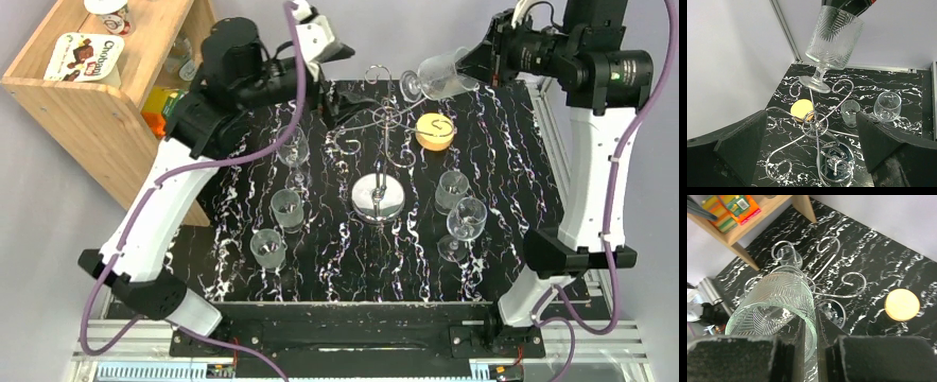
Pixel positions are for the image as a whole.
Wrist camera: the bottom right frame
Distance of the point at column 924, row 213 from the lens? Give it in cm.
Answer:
Estimated at 46.7 cm.
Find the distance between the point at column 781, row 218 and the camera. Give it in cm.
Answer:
87.7 cm.
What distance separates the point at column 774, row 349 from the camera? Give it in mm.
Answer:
Close to 39 mm.
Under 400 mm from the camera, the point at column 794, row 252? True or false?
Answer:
False.
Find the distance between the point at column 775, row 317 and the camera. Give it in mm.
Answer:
Roughly 163 mm.
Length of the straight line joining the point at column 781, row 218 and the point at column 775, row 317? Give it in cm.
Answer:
I'd say 85.4 cm.
